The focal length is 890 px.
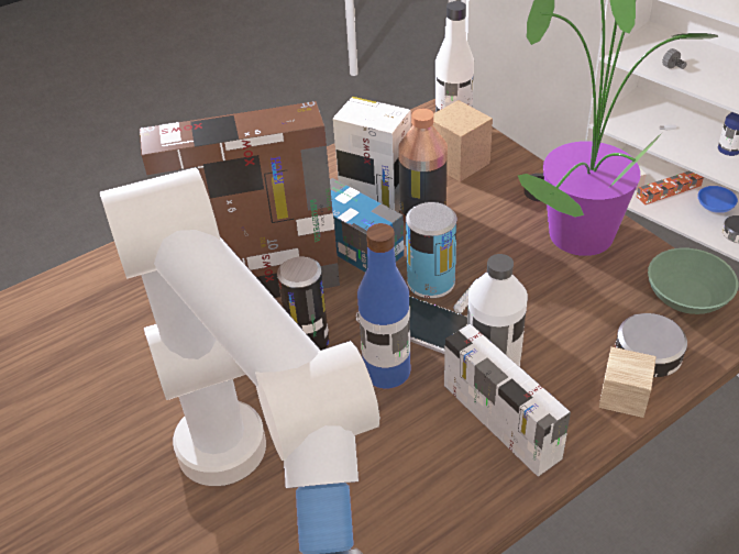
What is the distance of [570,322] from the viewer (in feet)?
3.846

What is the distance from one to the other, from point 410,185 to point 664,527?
3.214 feet

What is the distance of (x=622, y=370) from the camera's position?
3.412ft

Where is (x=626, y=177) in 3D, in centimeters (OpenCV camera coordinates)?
(35.0, -13.6, 119.9)

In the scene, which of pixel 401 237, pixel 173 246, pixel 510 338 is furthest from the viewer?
pixel 401 237

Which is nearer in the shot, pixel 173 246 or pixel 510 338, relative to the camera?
pixel 173 246

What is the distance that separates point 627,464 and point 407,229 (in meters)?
1.009

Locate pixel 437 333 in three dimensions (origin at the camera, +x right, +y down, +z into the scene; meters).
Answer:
(0.088, 0.074, 1.158)

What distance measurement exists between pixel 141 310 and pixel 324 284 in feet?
0.824

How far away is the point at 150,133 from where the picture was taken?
1.061 metres

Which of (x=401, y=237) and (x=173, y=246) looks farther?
(x=401, y=237)

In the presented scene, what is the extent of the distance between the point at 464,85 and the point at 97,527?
0.838 m

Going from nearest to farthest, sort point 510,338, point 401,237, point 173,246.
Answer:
point 173,246
point 510,338
point 401,237

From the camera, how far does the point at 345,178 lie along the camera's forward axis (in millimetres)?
1335

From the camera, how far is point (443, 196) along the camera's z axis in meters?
1.300

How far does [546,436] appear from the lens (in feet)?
3.130

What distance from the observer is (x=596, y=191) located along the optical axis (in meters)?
1.179

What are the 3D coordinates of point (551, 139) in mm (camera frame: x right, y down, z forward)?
(500, -379, 2427)

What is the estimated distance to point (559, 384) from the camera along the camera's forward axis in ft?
3.604

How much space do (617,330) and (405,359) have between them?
0.293 m

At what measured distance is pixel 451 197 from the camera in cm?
137.3

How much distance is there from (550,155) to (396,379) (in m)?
0.397
